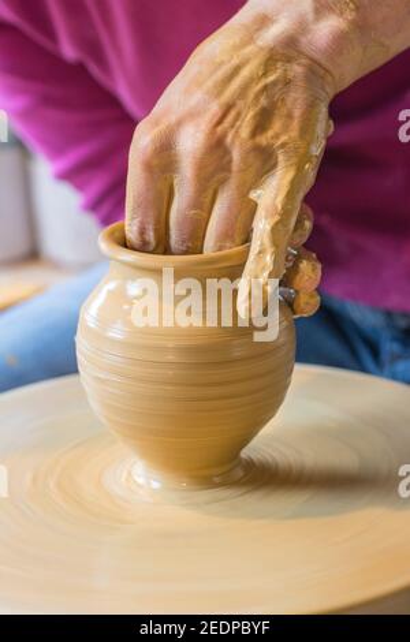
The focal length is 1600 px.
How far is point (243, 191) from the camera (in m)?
0.980
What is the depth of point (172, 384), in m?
0.990
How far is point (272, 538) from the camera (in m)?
0.986
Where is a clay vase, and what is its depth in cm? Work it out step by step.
Position in the image: (178, 370)
Edges: (101, 234), (235, 477)
Apparent size = sqrt((235 - 101)^2 + (477 - 234)^2) = 277 px
True size ≈ 17.5 cm
Distance from the camera = focal length * true size / apparent size = 1600 * 17.5 / 277 = 101.1 cm
